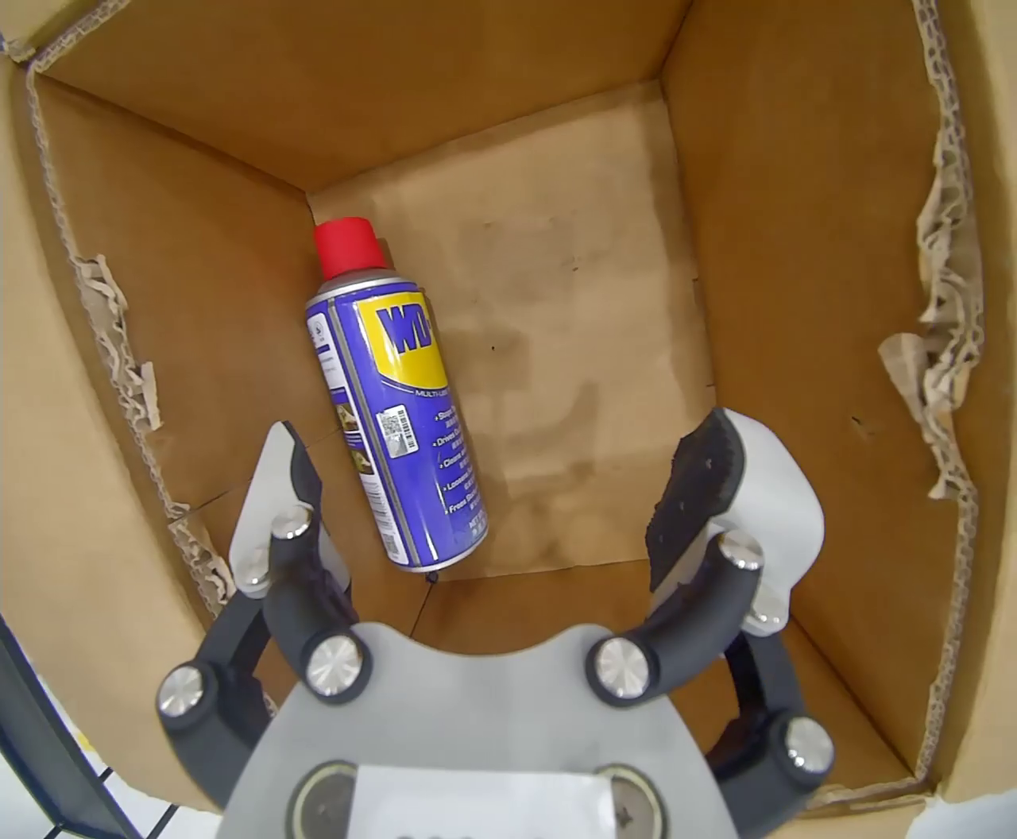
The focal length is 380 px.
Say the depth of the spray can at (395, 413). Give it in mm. 192 mm.
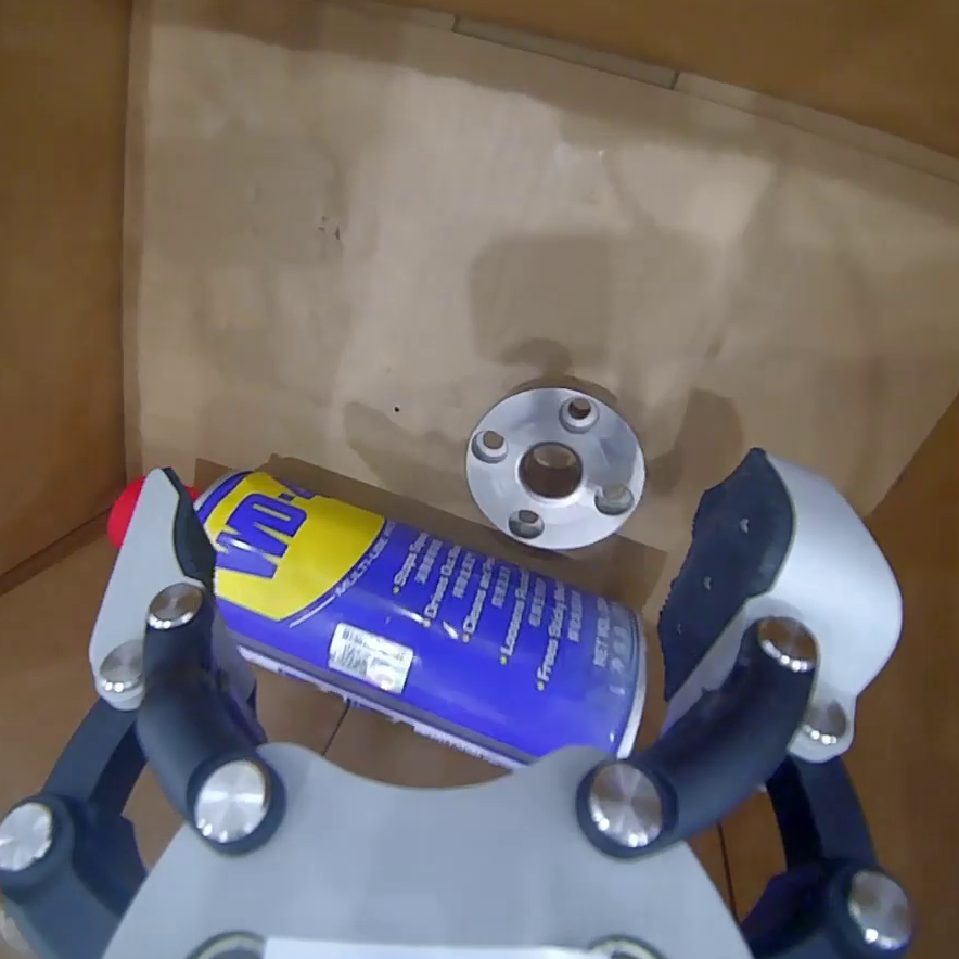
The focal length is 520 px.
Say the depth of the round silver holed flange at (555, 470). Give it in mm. 173 mm.
